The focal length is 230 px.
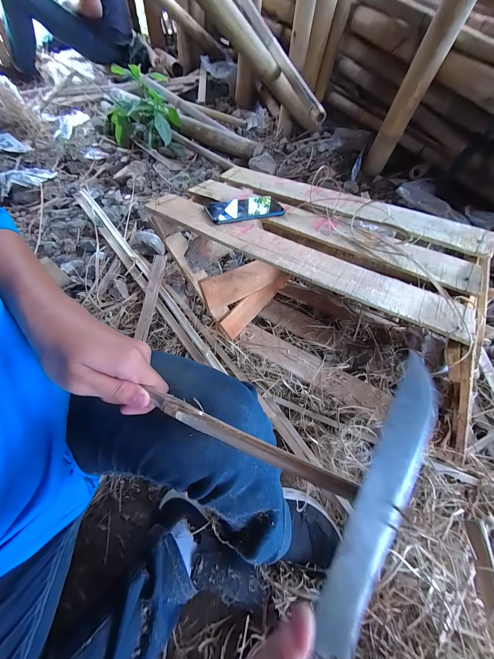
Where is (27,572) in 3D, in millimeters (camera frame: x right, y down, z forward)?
(-305, 337, 325)

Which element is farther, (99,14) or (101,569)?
(99,14)

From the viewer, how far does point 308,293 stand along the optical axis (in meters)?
0.769

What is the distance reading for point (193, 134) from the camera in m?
1.137

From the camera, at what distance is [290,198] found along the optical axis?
0.541 meters

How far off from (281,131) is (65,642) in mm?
1779

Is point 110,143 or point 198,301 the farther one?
point 110,143

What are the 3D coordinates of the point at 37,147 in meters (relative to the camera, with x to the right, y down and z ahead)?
(-1.091, -0.947, 1.217)

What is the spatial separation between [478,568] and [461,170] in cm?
122.5

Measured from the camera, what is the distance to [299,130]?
1185mm

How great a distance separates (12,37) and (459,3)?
2405 millimetres

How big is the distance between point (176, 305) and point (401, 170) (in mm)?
1135

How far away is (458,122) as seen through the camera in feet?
2.760

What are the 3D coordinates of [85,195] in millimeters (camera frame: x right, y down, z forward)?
(-646, -536, 932)

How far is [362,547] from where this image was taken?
143 mm

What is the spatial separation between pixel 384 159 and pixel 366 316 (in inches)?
31.27

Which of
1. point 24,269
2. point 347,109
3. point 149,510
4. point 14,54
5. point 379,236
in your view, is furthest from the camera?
point 14,54

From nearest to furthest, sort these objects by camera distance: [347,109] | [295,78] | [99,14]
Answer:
[295,78] → [347,109] → [99,14]

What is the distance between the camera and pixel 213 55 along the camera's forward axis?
1.440 m

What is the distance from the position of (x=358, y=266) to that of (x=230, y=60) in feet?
6.246

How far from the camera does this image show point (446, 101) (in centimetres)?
82.1

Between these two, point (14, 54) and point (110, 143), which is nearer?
point (110, 143)

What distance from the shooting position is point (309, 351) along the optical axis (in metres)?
0.652
